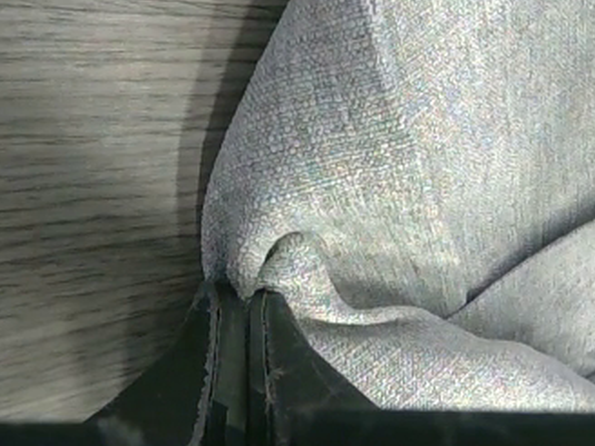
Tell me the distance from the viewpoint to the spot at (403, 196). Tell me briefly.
The spot at (403, 196) has a depth from the camera of 161 mm.
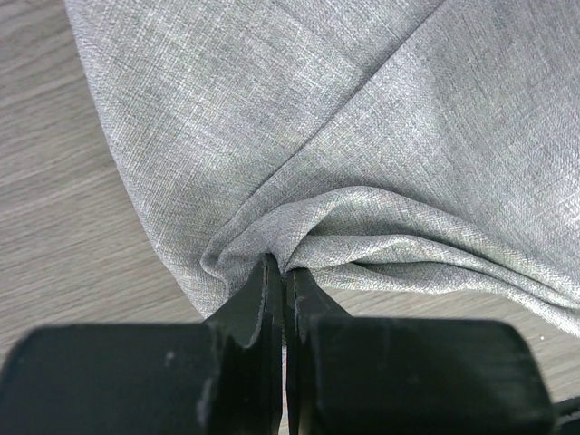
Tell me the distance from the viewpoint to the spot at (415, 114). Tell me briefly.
The spot at (415, 114) has a depth from the camera of 146 mm.
